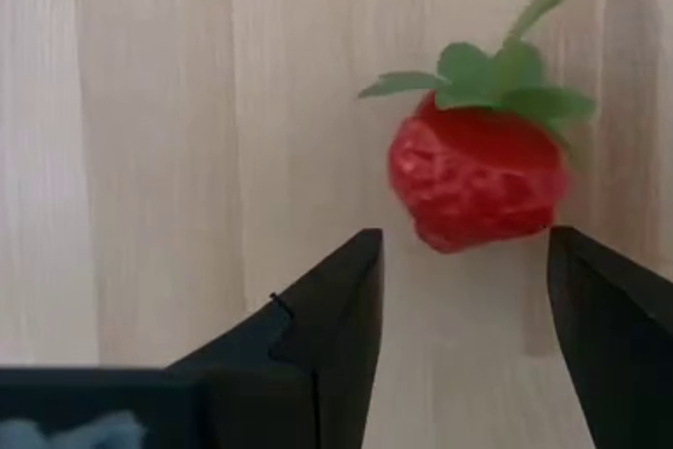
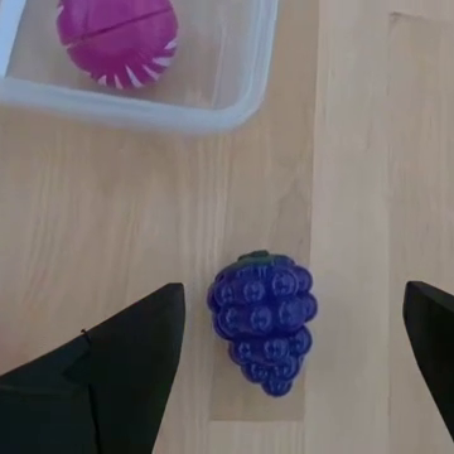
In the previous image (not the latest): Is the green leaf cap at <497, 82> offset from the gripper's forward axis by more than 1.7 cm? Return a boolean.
True
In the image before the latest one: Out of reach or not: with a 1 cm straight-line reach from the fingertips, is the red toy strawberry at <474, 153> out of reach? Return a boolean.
True
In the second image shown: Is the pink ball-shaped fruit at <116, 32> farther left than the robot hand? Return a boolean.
True
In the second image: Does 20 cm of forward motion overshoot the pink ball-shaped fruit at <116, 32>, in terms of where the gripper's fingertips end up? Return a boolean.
True
